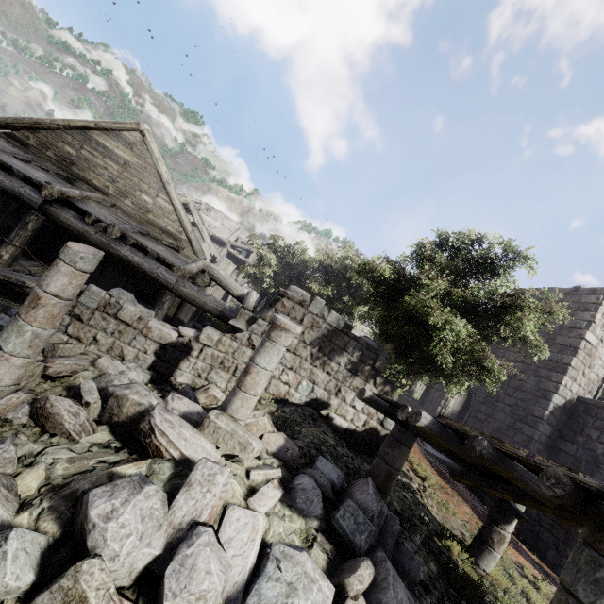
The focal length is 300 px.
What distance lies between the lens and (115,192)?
36.8 ft

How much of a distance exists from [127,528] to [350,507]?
130 inches

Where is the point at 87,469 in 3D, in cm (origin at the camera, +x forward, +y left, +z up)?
(386, 274, -214)

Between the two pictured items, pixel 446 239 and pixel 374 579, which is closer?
pixel 374 579

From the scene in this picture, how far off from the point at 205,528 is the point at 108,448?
2219mm

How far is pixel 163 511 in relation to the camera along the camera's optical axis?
3346 mm

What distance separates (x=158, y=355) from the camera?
7.46 metres

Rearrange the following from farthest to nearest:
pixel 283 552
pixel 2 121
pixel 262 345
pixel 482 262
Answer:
pixel 2 121
pixel 482 262
pixel 262 345
pixel 283 552

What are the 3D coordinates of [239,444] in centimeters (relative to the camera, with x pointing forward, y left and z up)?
(477, 99, -226)

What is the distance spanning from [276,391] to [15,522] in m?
5.65

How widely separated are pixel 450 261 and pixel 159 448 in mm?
9259

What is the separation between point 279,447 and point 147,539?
301 centimetres

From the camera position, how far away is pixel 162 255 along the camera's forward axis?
379 inches

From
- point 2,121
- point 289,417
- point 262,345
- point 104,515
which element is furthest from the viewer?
point 2,121

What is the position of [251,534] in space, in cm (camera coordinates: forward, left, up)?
(360, 60, -277)

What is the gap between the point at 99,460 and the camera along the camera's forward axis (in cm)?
406

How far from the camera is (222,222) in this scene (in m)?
31.5

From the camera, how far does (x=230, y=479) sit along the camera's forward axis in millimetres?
3881

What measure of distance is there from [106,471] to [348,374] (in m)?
6.31

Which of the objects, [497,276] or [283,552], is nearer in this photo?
[283,552]

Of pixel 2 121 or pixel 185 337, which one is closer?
pixel 185 337

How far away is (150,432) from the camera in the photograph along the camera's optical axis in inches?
169

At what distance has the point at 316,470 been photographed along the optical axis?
5523 mm
